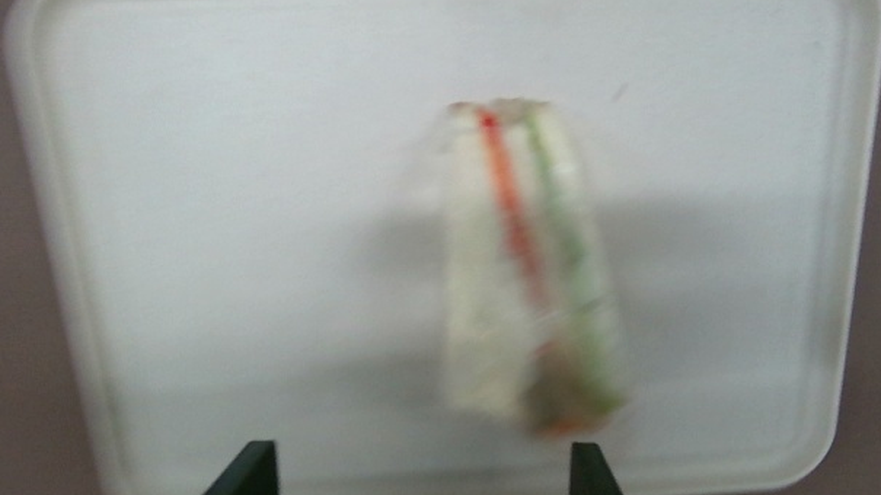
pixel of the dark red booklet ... Dark red booklet not visible.
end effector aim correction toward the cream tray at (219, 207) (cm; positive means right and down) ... [-10, -7]
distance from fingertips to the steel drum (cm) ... Not in frame.
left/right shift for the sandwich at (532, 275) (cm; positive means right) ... 4
